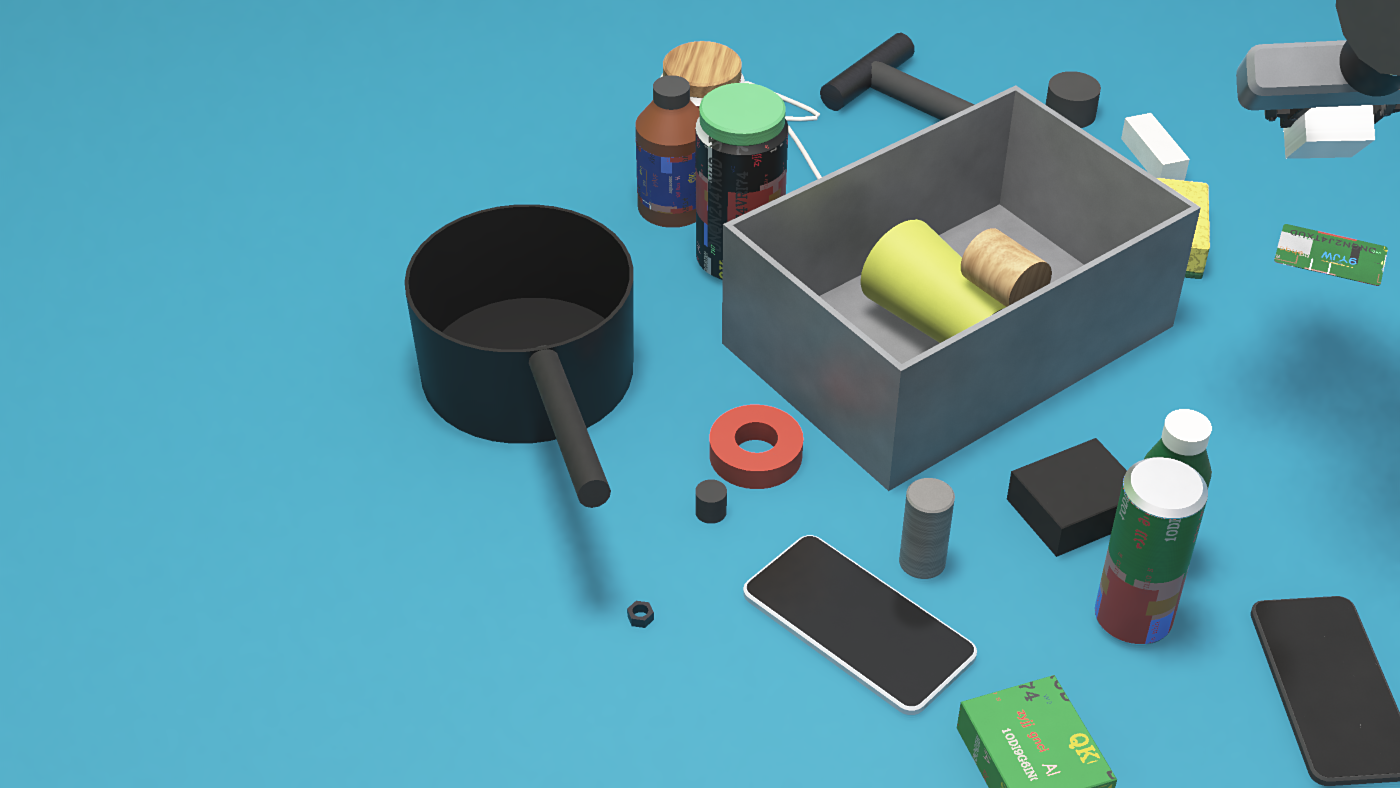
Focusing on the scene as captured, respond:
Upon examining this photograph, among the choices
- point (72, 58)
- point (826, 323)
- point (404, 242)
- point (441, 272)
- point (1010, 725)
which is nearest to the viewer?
point (1010, 725)

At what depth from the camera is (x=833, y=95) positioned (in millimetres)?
1702

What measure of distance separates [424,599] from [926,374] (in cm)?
38.1

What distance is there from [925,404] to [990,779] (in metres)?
0.281

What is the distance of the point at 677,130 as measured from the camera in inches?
60.26

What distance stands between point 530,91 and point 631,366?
15.74 inches

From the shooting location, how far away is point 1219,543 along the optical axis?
4.381 feet

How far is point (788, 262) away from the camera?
4.830 ft

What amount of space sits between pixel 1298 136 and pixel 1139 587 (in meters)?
0.340

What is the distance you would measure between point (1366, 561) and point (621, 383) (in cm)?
55.2

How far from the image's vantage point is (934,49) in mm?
1785

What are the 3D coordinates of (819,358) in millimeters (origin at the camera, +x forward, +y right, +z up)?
(1372, 87, 26)

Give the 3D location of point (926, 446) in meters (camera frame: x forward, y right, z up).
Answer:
(1.369, 0.165, -0.038)

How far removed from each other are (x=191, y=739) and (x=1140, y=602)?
2.043 ft

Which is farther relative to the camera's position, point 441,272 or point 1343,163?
point 1343,163

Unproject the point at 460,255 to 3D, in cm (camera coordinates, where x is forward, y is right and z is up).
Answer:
(146.7, -18.6, 10.8)

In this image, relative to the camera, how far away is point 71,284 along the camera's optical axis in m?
1.538

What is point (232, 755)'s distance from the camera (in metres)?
1.205

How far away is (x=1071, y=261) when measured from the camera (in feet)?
5.102

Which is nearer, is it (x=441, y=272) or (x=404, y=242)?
(x=441, y=272)

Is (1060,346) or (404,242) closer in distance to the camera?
(1060,346)

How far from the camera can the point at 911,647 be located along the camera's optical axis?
1.257m

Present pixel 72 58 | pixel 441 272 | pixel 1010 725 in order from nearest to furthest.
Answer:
pixel 1010 725, pixel 441 272, pixel 72 58
